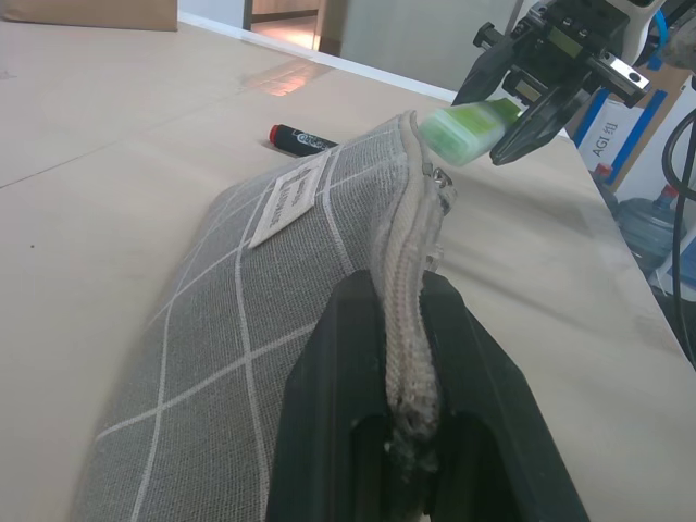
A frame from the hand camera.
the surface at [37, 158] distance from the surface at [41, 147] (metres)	0.016
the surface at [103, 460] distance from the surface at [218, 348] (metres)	0.045
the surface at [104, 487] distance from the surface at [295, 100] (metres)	0.417
